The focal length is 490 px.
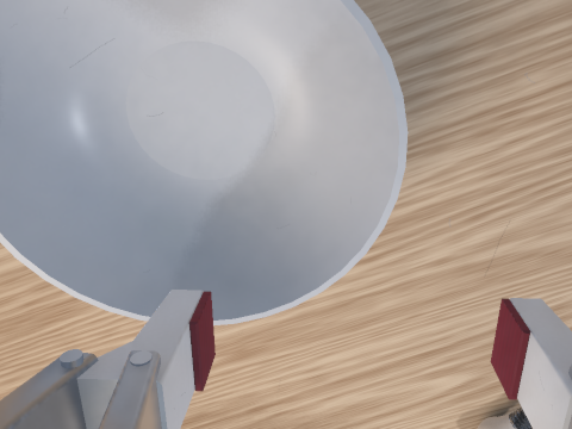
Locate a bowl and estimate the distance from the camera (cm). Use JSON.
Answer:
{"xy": [174, 144], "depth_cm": 22.4}

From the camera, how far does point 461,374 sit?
32.4 cm

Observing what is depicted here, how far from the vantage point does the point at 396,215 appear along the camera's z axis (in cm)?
25.2

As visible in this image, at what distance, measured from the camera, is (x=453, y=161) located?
0.775ft

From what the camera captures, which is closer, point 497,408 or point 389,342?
point 389,342

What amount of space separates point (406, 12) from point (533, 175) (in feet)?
0.35

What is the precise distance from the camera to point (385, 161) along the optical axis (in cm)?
18.8

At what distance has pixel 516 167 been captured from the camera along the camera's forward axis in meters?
0.24

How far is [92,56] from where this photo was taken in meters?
0.20

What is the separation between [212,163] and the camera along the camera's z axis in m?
0.23

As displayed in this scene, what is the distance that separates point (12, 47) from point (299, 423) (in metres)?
0.29

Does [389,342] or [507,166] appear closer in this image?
[507,166]

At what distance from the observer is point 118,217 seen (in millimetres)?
228

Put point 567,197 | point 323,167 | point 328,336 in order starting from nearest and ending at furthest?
point 323,167 < point 567,197 < point 328,336

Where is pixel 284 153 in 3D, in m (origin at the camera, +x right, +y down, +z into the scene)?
(-0.001, -0.028, 0.226)

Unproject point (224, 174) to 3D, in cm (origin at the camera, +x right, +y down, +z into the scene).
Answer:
(-2.8, -1.9, 23.3)

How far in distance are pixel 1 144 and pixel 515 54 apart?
210 millimetres

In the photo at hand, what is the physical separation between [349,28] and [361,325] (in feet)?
0.61
